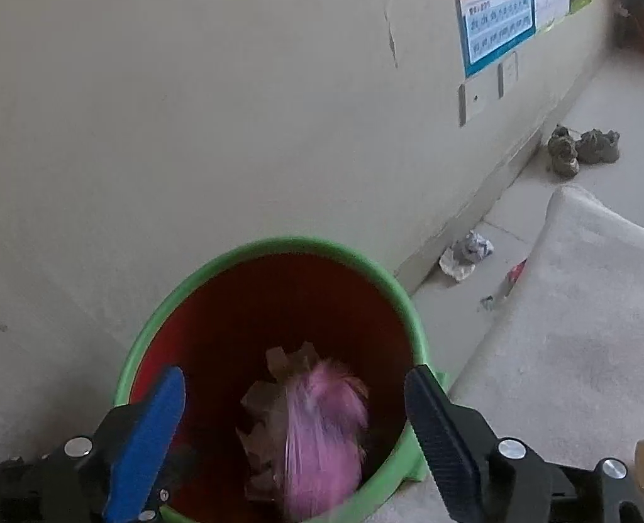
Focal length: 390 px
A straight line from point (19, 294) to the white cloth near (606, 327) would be 52.0 cm long.
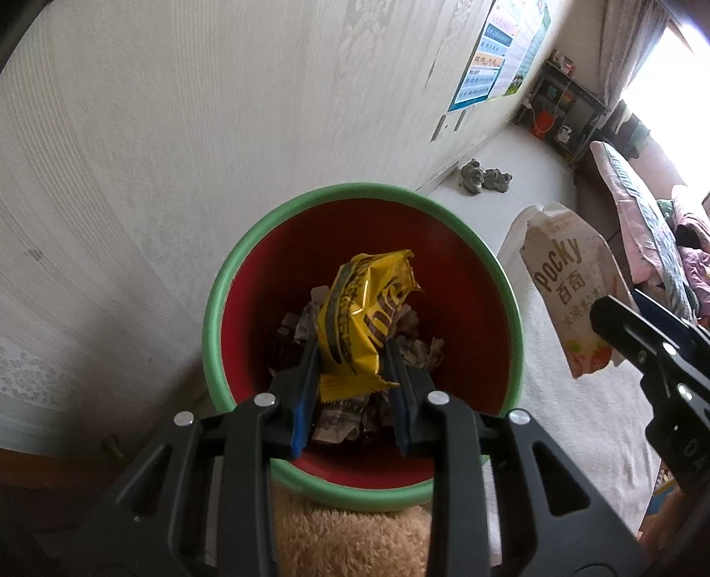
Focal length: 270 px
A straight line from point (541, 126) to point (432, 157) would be 198.5 cm long.
